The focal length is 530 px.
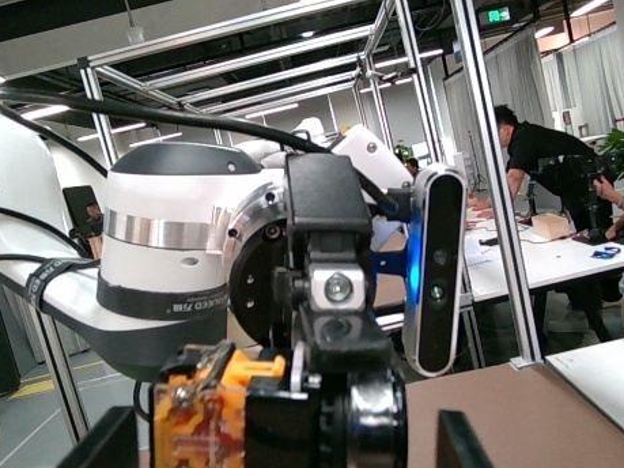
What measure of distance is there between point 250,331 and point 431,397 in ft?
3.562

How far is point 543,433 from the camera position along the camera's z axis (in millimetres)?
1017

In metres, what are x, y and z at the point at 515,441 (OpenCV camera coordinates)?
(0.397, 0.403, 1.008)

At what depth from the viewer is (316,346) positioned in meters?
0.176

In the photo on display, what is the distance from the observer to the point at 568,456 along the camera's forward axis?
0.929 meters

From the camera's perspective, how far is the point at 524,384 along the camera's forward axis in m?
1.221

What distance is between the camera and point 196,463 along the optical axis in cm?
17.1

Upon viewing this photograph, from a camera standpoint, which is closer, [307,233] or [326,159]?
[307,233]

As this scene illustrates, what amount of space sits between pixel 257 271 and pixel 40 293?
0.210 metres

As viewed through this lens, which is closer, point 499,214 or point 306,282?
point 306,282

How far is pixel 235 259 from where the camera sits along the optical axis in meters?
0.289

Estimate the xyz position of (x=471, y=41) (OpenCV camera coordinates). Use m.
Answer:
(0.373, -0.451, 1.215)

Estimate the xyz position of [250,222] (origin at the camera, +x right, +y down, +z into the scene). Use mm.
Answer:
(-34, -6, 294)

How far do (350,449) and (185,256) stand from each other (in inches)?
7.82

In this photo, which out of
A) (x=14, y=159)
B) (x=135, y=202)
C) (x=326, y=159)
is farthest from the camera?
(x=14, y=159)

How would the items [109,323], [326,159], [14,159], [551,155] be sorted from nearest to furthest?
[326,159]
[109,323]
[14,159]
[551,155]

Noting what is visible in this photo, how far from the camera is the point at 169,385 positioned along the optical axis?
17.5cm

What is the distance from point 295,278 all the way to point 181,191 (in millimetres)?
144

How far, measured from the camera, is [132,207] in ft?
1.097

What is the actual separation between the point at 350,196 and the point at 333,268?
3.8 centimetres

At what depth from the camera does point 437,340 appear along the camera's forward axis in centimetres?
25.6

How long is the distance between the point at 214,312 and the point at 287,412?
197 mm

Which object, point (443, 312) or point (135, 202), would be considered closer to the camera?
point (443, 312)
